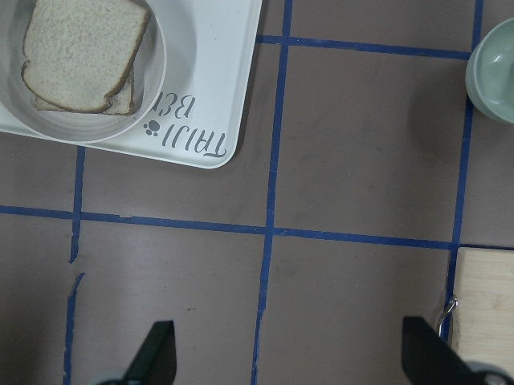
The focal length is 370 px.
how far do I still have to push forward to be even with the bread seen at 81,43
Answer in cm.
27.6cm.

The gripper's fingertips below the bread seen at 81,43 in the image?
Yes.

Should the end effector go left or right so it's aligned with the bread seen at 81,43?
Left.

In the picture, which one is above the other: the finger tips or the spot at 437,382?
The finger tips.

